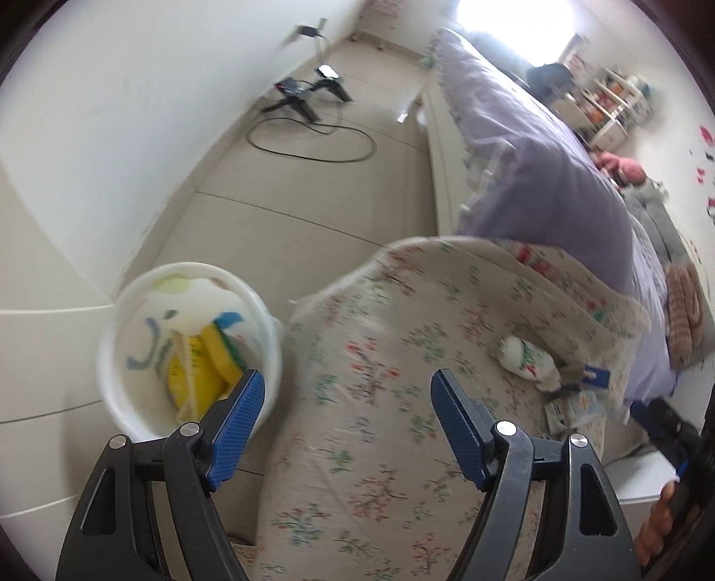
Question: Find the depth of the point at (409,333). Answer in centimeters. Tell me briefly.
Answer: Along the camera's viewing axis, the point at (409,333) is 28.3 cm out.

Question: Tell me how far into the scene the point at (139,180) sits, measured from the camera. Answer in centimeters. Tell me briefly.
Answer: Measured from the camera, the point at (139,180) is 37.5 cm away.

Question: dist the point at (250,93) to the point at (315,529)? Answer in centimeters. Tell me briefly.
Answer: The distance from the point at (250,93) to the point at (315,529) is 107.0 cm.

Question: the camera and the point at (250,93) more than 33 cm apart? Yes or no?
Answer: yes

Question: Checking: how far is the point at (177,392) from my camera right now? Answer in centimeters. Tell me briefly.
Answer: The point at (177,392) has a depth from the camera of 32.3 cm.

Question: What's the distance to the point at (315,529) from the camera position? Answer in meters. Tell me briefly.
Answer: Relative to the camera, the point at (315,529) sits at a depth of 0.181 m.

